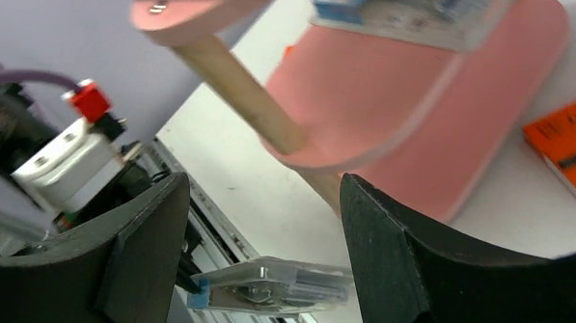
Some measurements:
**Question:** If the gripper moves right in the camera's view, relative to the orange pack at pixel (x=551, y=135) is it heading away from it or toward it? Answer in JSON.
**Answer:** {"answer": "toward it"}

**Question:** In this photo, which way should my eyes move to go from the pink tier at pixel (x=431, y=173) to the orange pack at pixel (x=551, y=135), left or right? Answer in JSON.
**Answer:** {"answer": "right"}

